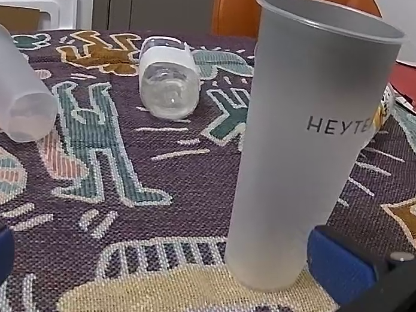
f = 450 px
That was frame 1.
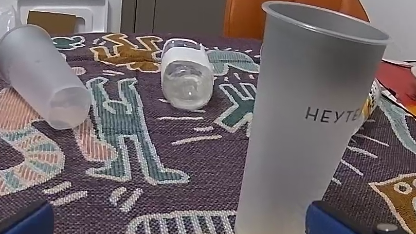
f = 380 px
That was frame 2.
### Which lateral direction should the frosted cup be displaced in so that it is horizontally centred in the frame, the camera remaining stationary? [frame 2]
left

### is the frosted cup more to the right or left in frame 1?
right

